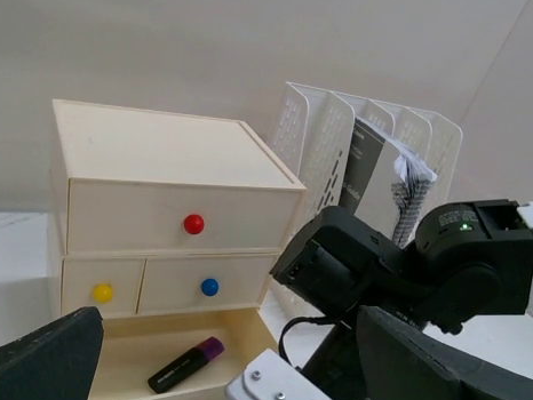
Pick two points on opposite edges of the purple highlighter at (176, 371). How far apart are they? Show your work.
Physical span ≈ 10.2 cm
Edges: (152, 389), (220, 341)
Apparent span = √((220 - 152)² + (389 - 341)²) = 83 px
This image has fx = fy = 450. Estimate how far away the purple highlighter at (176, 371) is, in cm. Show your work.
Depth = focal length × physical span / apparent span = 450 × 10.2 / 83 = 55.3 cm
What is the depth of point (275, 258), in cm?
49.4
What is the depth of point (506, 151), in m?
0.90
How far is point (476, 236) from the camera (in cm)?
28.2
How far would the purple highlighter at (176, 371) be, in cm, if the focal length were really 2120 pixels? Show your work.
Depth = focal length × physical span / apparent span = 2120 × 10.2 / 83 = 260.5 cm
